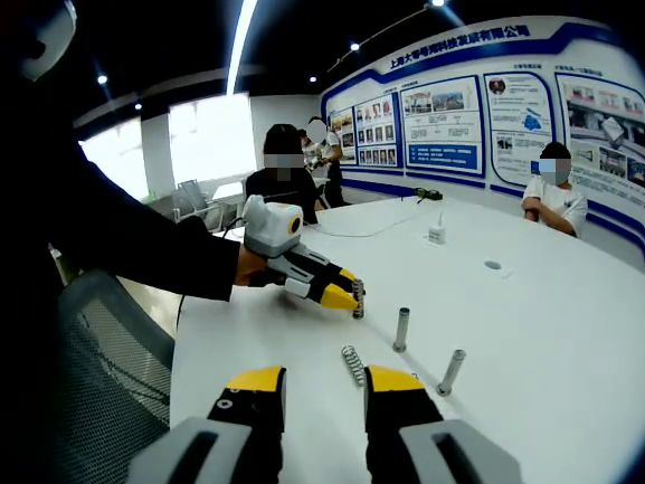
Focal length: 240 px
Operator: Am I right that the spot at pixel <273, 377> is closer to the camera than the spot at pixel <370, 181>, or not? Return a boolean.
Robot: True
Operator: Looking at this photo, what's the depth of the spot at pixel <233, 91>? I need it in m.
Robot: Roughly 3.46 m
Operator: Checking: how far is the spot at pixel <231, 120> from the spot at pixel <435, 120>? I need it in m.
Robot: Roughly 3.61 m
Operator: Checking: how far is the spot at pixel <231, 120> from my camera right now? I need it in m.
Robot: Roughly 3.90 m
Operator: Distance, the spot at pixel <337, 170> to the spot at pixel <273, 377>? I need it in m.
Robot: Roughly 2.62 m
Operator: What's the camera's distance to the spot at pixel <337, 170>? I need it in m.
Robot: Roughly 2.55 m
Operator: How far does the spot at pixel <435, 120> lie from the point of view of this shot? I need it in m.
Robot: Roughly 2.15 m
